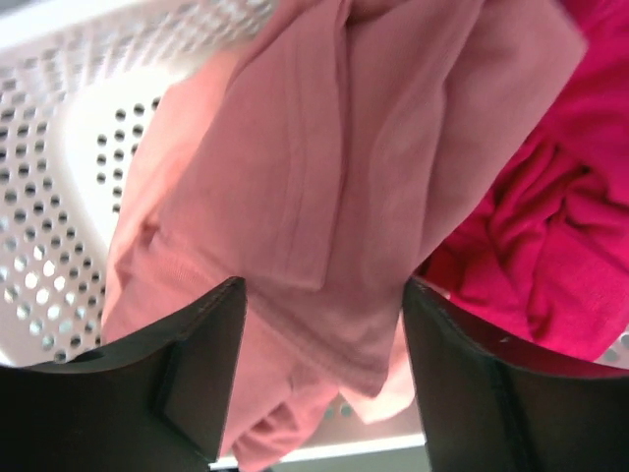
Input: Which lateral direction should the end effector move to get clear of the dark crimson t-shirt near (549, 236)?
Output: Left.
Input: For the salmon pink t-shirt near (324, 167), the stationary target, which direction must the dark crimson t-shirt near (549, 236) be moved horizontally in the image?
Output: Left.
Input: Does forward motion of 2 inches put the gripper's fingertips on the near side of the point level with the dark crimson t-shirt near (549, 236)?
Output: No.
